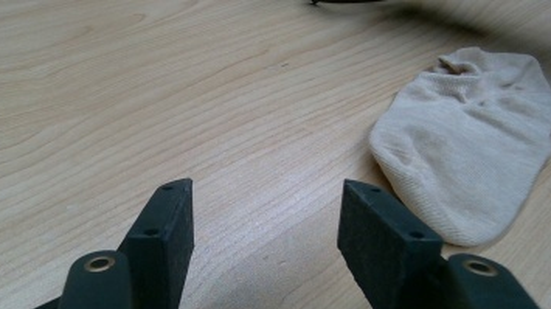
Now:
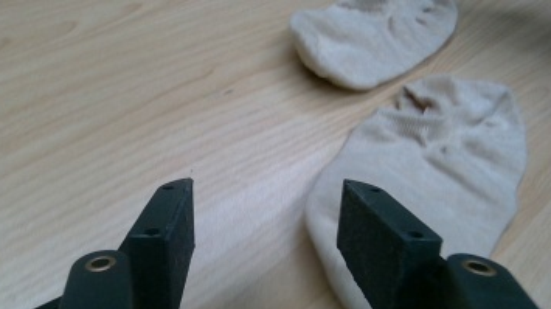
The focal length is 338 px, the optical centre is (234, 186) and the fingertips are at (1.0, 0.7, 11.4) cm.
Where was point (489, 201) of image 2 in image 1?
[527, 141]
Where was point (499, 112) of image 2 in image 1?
[526, 78]
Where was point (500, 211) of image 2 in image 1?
[538, 150]
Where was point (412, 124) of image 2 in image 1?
[451, 84]
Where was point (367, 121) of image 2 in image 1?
[410, 84]
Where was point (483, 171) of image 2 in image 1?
[519, 119]
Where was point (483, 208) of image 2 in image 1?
[522, 148]
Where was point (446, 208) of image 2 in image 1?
[489, 148]
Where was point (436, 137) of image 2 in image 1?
[473, 95]
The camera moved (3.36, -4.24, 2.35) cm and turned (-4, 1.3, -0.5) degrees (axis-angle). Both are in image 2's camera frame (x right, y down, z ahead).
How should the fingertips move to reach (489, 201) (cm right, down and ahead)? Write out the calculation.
Match in image 1: (527, 141)
Lens distortion: small
Without the rotation = (527, 141) rotated by (4, -1.3, 0.5) degrees = (518, 120)
Parallax in y = 120 - 201 = -81 px
Pixels from centre = 120 - 186 = -66 px
Depth = (focal length · move down - pixels from centre · move ahead) / parallax = (338 · (-4.24) - (-66) · 2.35) / (-81) = (-1433.12 - (-155.1)) / (-81) = -1278.02 / (-81) = 15.8 cm
Right of the camera ≈ 12.1 cm
Down from the camera ≈ 0.7 cm
Offset = (right, down, depth) - fingertips = (12.1, 0.7, 15.8) - (1.0, 0.7, 11.4) = (11.1, 0.0, 4.4) cm
Is that point where the fingertips would close? no
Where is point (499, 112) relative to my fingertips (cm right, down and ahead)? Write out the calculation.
Match in image 1: (526, 78)
Lens distortion: small
Without the rotation = (526, 78) rotated by (4, -1.3, 0.5) degrees = (521, 56)
Parallax in y = 56 - 112 = -56 px
Pixels from centre = 56 - 186 = -130 px
Depth = (focal length · move down - pixels from centre · move ahead) / parallax = (338 · (-4.24) - (-130) · 2.35) / (-56) = (-1433.12 - (-305.5)) / (-56) = -1127.62 / (-56) = 20.1 cm
Right of the camera = (x - centre x) · depth / focal length = (499 - 234) · 20.1 / 338 = 15.8 cm
Down from the camera = (y - centre y) · depth / focal length = (112 - 186) · 20.1 / 338 = -4.4 cm
Offset = (right, down, depth) - fingertips = (15.8, -4.4, 20.1) - (1.0, 0.7, 11.4) = (14.8, -5.1, 8.7) cm
Is that point where the fingertips would close? no
